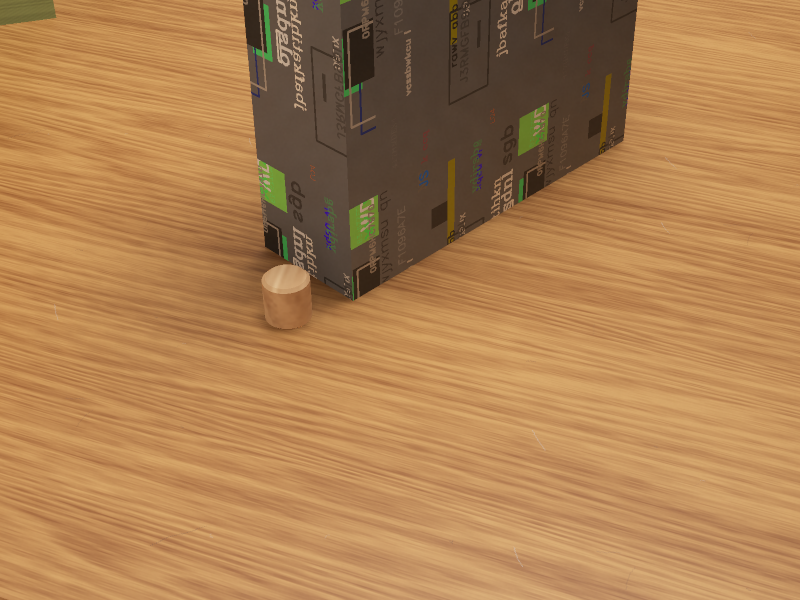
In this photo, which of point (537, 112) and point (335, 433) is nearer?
point (335, 433)

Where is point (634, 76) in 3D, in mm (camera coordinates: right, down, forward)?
(134, -127, 750)

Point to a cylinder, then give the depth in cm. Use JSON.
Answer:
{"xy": [287, 296], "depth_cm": 55.6}

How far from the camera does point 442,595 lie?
1.477 feet

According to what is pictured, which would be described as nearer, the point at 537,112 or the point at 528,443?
the point at 528,443

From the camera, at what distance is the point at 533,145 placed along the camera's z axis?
632 mm

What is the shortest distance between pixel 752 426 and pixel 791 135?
235 mm

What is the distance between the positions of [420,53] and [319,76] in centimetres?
4.5

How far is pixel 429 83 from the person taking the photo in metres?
0.56

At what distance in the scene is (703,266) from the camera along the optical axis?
0.60 metres

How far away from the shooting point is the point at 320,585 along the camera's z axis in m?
0.46

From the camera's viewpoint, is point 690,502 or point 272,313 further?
point 272,313

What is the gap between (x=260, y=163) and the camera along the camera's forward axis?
58.8 cm

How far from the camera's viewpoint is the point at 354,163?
54.3cm

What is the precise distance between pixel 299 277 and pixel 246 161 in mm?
139

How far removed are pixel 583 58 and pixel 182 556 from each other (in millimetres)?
312

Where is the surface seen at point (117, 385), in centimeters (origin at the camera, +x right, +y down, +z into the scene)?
(-11.6, 3.5, 54.0)

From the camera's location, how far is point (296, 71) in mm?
537
